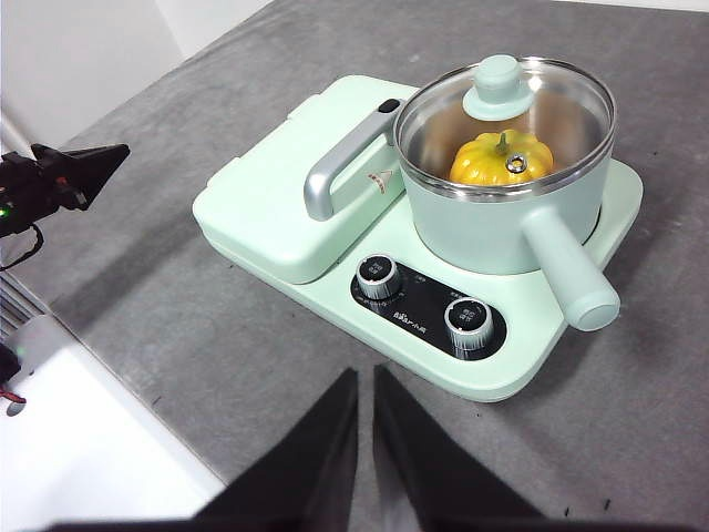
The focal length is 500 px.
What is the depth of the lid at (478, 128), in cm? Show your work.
Physical span ≈ 15.7 cm
Edge pixels: (394, 128), (614, 128)
Apparent span = 614 - 394 = 220 px
Distance = focal length × physical span / apparent span = 500 × 15.7 / 220 = 35.7 cm
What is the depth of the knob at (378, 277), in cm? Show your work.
Physical span ≈ 3.8 cm
Edge pixels: (370, 255), (386, 298)
Apparent span = √((386 - 370)² + (298 - 255)²) = 46 px
Distance = focal length × physical span / apparent span = 500 × 3.8 / 46 = 41.3 cm
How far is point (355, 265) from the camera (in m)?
0.430
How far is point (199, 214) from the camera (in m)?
0.477
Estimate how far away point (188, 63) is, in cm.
91.0
